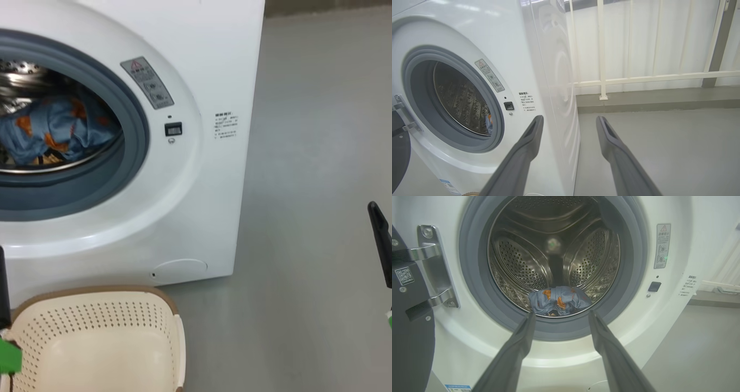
What's the z-distance of the point at <573, 175> from the camera? Answer in a sentence.

It's roughly 59 centimetres from the lens.

Quick check: how far is the white railing at <636, 78> from the low kerb at <650, 101>? Tell me briefly.

~21 centimetres

Please compare the low kerb at <650, 101> and the point at <461, 52> and say which is nearer to the camera. Answer in a sentence.

It's the point at <461, 52>.

Say the depth of the white railing at <636, 78>. Tell me briefly.

111 centimetres.

Tell me how far it is between the point at <679, 24> and the point at <455, 140>. Tell me briefly.

About 147 centimetres apart.

The point at <543, 146> or the point at <679, 24>, farther from camera? Answer in a sentence.

The point at <679, 24> is more distant.

